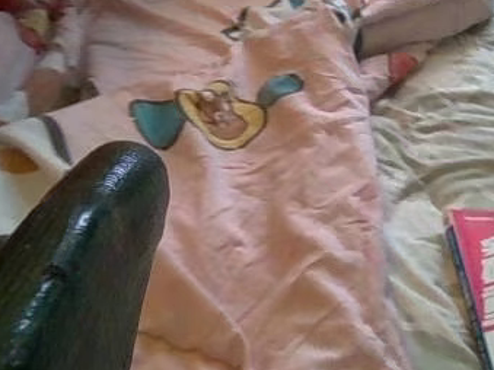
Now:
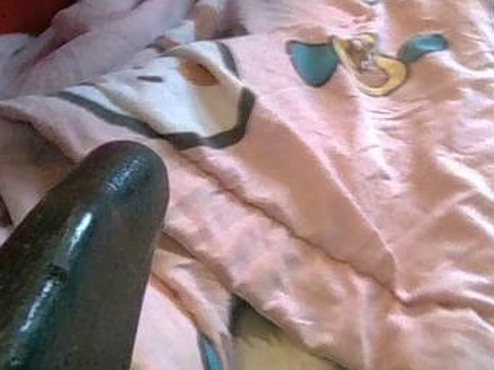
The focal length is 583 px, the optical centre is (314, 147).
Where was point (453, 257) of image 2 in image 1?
[304, 330]
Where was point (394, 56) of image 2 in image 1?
[252, 100]
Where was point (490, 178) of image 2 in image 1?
[342, 233]
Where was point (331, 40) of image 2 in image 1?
[178, 95]
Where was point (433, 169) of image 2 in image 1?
[285, 230]
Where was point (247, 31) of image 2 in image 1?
[95, 90]
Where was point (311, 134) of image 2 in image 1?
hidden
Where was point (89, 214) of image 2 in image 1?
on the gripper
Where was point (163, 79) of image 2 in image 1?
out of view
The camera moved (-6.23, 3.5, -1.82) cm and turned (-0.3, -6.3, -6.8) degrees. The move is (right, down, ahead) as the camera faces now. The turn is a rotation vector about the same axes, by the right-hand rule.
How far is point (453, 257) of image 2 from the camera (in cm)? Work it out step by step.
In image 1: (304, 330)
Lens distortion: small
Without the rotation = (304, 330) rotated by (0.3, 6.3, 6.8) degrees = (347, 328)
Parallax in x = 347 - 453 = -106 px
Pixels from centre = 347 - 314 = 33 px
Depth = (focal length * move right - pixels from centre * move ahead) / parallax = (583 * (-6.23) - 33 * (-1.82)) / (-106) = (-3632.09 - (-60.06)) / (-106) = -3572.03 / (-106) = 33.7 cm
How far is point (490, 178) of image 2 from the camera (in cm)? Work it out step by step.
In image 1: (342, 233)
Lens distortion: small
Without the rotation = (342, 233) rotated by (0.3, 6.3, 6.8) degrees = (396, 237)
Parallax in x = 396 - 490 = -94 px
Pixels from centre = 396 - 314 = 82 px
Depth = (focal length * move right - pixels from centre * move ahead) / parallax = (583 * (-6.23) - 82 * (-1.82)) / (-94) = (-3632.09 - (-149.24)) / (-94) = -3482.85 / (-94) = 37.1 cm
